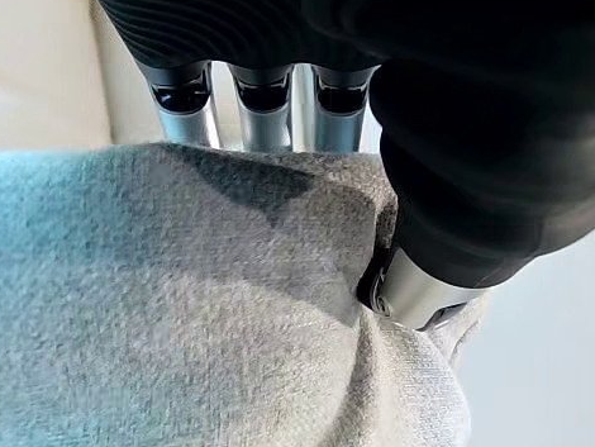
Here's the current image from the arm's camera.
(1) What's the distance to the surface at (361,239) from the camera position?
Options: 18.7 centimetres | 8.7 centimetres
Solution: 8.7 centimetres
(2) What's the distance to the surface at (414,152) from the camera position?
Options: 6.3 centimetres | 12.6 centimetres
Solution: 6.3 centimetres
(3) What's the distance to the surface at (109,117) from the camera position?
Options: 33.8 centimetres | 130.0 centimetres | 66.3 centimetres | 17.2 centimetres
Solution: 66.3 centimetres
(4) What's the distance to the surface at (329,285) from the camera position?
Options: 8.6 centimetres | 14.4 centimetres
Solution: 8.6 centimetres
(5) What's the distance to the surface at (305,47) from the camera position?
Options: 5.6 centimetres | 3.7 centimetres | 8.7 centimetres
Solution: 8.7 centimetres
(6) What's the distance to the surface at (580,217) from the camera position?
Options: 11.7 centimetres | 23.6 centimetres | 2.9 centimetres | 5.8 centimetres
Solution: 5.8 centimetres
